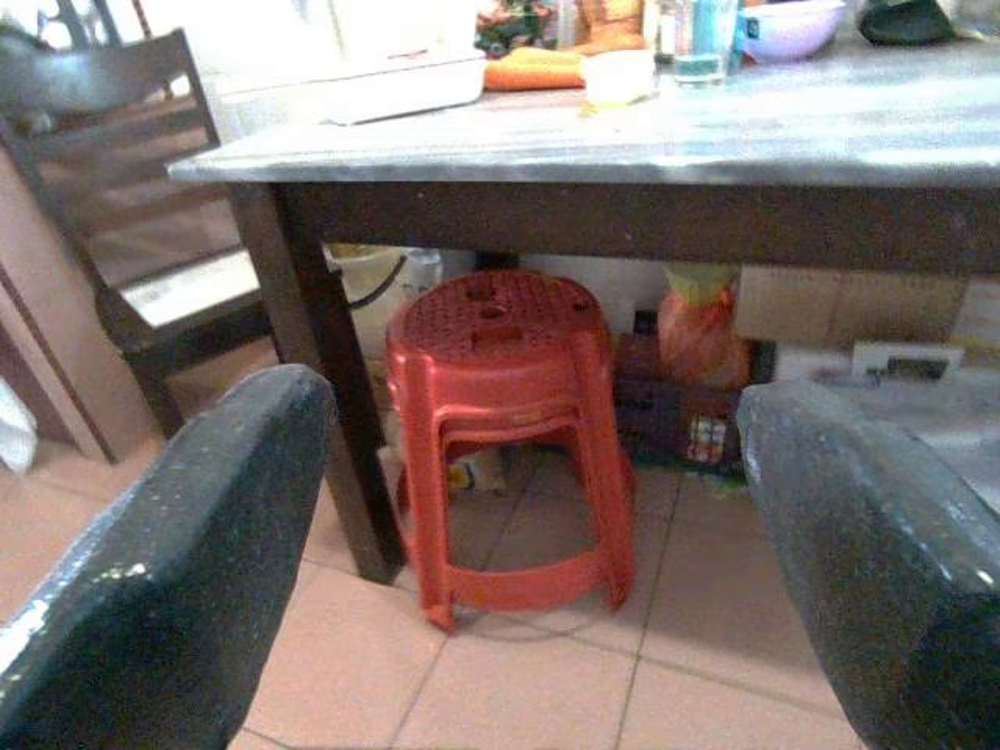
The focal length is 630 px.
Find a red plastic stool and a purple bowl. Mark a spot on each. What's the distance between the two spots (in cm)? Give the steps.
Red plastic stool: at (510, 422), depth ~ 76.4 cm
Purple bowl: at (799, 24), depth ~ 79.6 cm
Offset in the image plane ~ 61.8 cm
Depth offset = 79.6 - 76.4 = 3.2 cm
Distance = sqrt(offset in the image plane**2 + depth offset**2) = sqrt(61.8**2 + 3.2**2) = 61.9 cm
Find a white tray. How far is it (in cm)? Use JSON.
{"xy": [400, 82], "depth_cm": 75.7}
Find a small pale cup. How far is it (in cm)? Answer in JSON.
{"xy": [619, 74], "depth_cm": 67.6}
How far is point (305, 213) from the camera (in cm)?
69.4
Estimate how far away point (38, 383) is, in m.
1.330
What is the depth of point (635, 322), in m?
1.215
